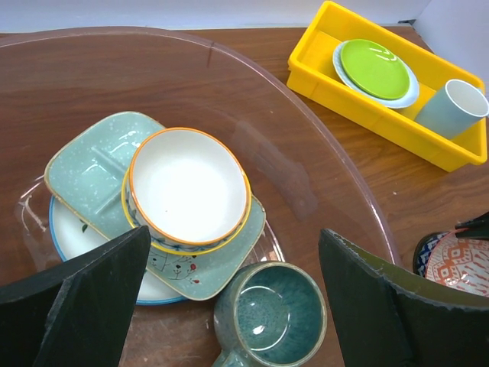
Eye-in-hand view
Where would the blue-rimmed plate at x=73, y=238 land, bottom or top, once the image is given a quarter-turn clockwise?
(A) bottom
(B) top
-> B
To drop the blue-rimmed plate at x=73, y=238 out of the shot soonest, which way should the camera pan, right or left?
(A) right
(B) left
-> A
